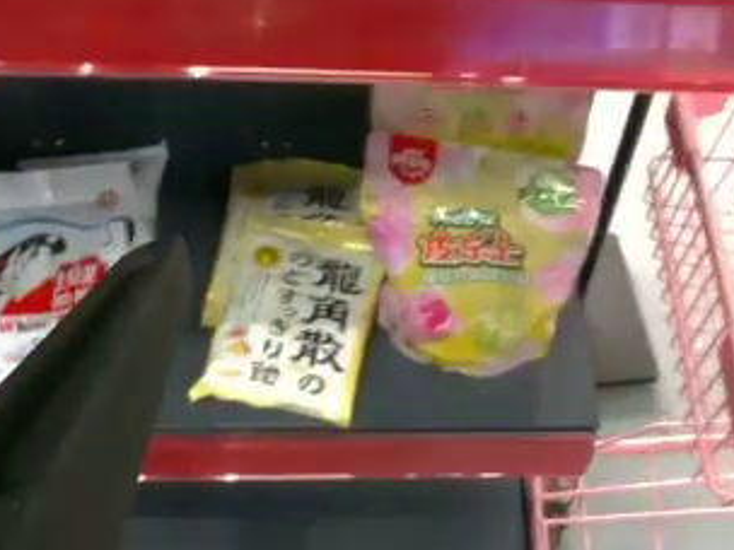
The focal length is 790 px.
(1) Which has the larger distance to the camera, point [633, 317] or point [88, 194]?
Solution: point [633, 317]
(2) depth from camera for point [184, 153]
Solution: 31.3 inches
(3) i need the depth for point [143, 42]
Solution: 12.5 inches
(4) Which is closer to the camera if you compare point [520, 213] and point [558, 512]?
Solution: point [520, 213]
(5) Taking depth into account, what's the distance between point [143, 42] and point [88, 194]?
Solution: 17.2 inches
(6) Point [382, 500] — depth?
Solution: 39.7 inches
